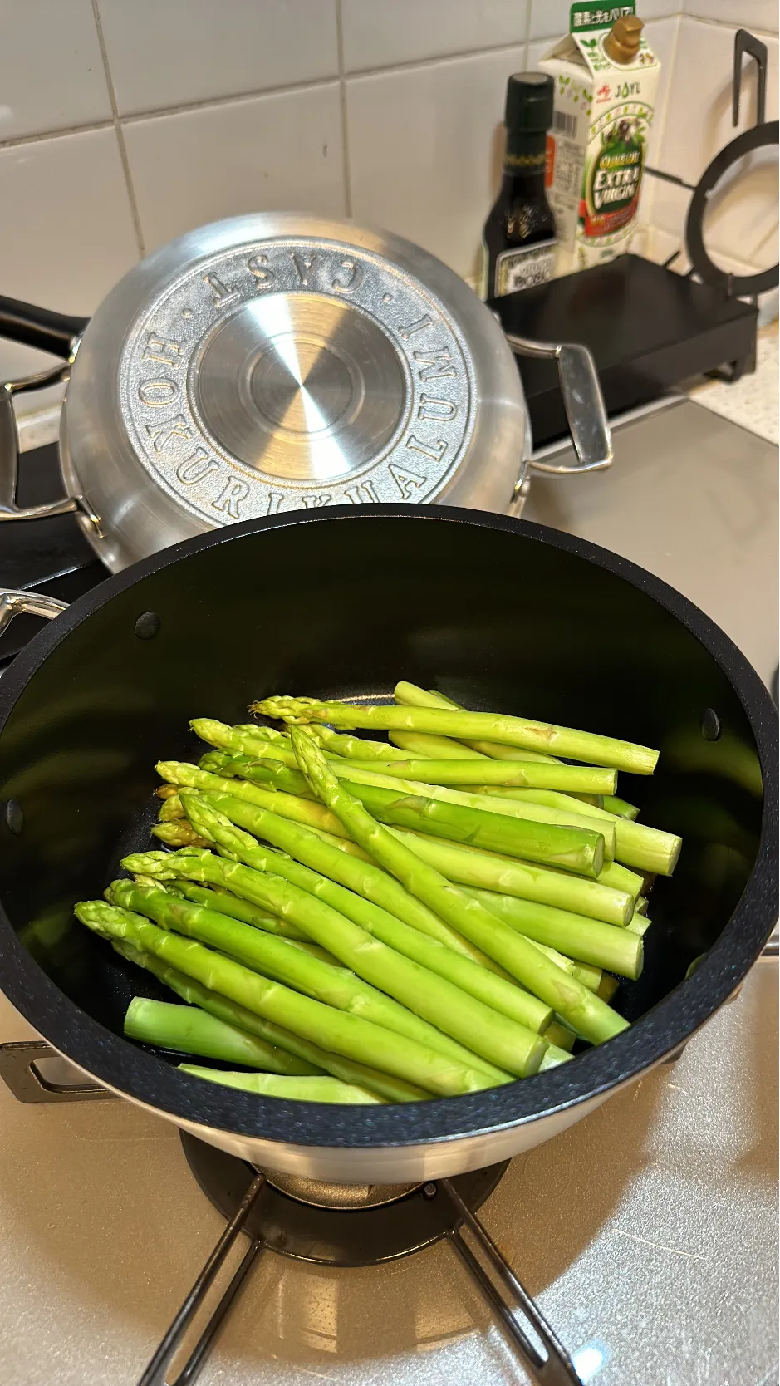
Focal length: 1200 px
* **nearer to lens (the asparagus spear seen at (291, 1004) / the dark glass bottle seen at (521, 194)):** asparagus spear
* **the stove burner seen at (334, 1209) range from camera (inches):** 19
